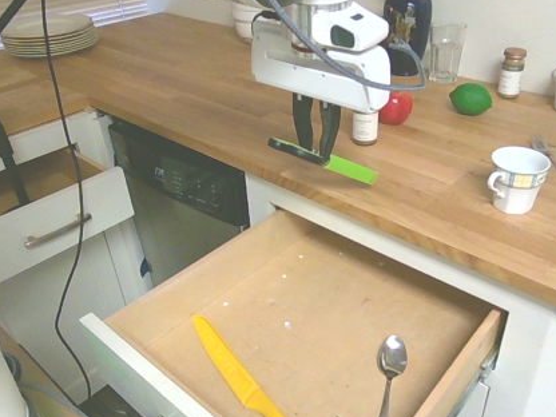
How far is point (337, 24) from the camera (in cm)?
58.8
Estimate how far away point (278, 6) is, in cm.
53.2
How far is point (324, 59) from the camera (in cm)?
64.0
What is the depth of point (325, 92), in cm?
65.9
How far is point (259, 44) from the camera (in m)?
0.686
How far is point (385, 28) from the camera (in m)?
0.613
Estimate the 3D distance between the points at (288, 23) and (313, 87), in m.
0.089
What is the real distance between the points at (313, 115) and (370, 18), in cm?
16.0
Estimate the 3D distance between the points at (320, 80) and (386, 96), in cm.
8.7
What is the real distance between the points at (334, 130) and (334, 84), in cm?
8.1
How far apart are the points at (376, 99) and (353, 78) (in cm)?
3.8
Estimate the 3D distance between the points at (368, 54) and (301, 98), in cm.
13.1
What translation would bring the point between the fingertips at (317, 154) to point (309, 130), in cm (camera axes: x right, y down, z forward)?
-1.1, -3.2, -1.8
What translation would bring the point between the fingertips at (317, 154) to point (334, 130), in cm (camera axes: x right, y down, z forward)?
2.4, -3.0, -3.2
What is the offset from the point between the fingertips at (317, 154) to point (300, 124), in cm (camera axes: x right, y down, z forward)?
-2.4, -3.9, -2.1
